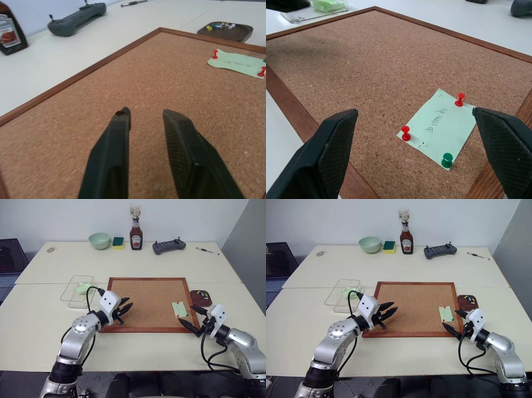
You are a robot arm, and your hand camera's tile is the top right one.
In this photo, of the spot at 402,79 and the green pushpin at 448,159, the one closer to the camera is the green pushpin at 448,159.
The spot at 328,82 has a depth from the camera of 199 millimetres.
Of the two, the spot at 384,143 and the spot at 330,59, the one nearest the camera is the spot at 384,143.
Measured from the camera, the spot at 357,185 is 115 millimetres away.
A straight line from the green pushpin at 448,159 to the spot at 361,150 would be 67 millimetres long.
